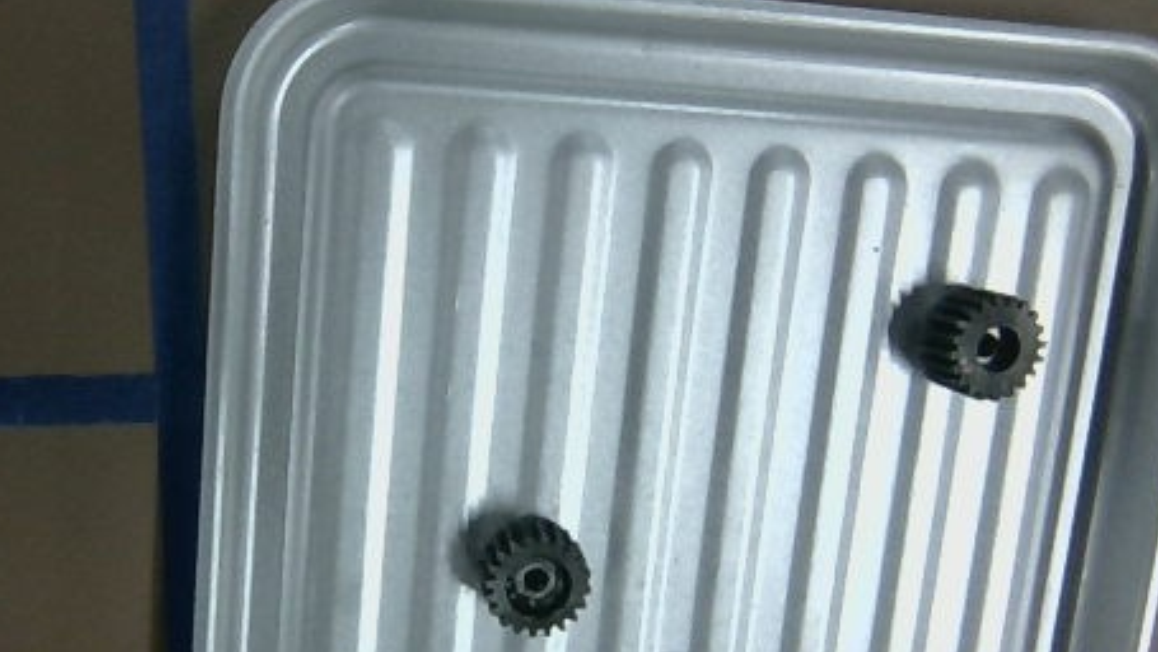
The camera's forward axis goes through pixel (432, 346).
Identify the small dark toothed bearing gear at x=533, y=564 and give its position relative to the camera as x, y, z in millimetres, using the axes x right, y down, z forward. (20, 43, 232)
